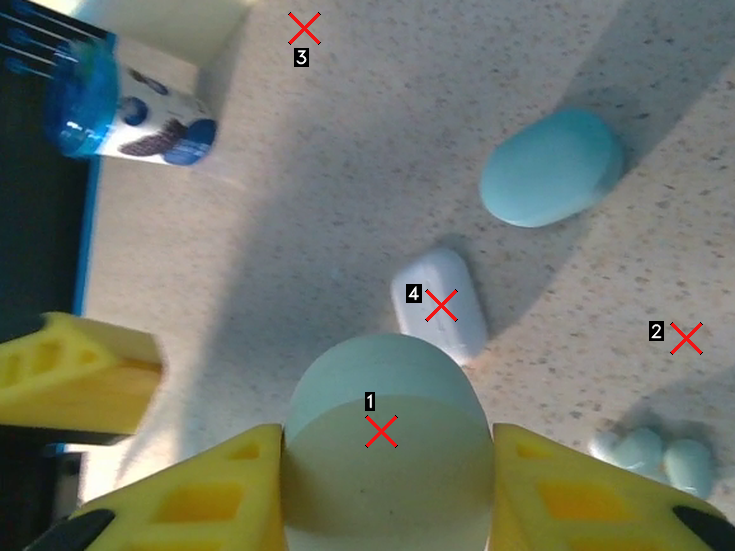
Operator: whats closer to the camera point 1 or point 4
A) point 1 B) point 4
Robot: A) point 1
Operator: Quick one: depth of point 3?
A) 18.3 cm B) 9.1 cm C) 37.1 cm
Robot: C) 37.1 cm
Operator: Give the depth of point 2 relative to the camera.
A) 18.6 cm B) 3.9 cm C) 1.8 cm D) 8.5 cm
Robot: A) 18.6 cm
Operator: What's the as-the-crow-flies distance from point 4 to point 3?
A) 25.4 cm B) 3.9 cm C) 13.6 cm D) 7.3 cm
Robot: A) 25.4 cm
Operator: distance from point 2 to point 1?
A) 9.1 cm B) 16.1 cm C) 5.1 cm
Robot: B) 16.1 cm
